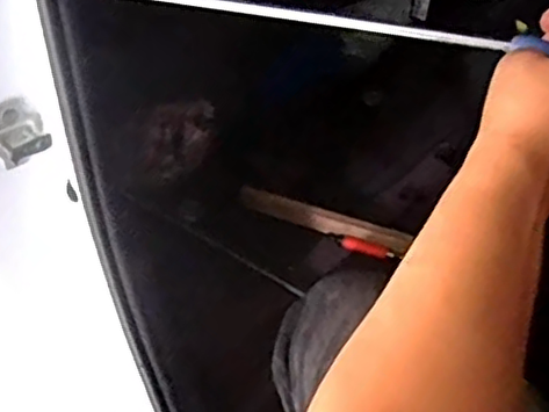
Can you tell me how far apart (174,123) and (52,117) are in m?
0.489

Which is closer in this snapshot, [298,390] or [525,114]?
[525,114]

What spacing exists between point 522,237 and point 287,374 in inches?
17.66

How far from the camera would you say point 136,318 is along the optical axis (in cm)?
72.0

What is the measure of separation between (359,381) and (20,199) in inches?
17.39

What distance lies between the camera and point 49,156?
66.5 centimetres

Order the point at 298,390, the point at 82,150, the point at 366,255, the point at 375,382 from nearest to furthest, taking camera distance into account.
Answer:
the point at 375,382, the point at 82,150, the point at 298,390, the point at 366,255

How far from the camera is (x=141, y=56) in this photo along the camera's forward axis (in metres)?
1.110

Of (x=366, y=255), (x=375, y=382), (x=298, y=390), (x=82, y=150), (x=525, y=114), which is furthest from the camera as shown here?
(x=366, y=255)

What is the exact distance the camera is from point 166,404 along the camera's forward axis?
0.749 metres

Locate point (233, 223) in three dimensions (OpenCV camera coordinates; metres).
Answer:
(-0.065, 0.027, 1.168)

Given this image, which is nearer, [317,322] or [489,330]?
[489,330]

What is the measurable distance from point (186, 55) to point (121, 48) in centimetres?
10.1

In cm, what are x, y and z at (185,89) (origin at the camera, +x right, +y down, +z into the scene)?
(-14.0, -18.1, 113.6)

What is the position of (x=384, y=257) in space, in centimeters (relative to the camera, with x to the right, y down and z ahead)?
(14.7, 6.8, 102.0)

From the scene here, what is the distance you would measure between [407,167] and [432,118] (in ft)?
0.268

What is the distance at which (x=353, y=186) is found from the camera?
1.163 meters

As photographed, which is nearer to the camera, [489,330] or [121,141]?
[489,330]

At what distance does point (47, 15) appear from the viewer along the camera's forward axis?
1.860 feet

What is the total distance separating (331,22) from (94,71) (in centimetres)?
63.1

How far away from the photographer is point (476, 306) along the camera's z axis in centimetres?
37.1

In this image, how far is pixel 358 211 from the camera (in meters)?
1.166

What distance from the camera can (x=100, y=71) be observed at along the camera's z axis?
109.4cm
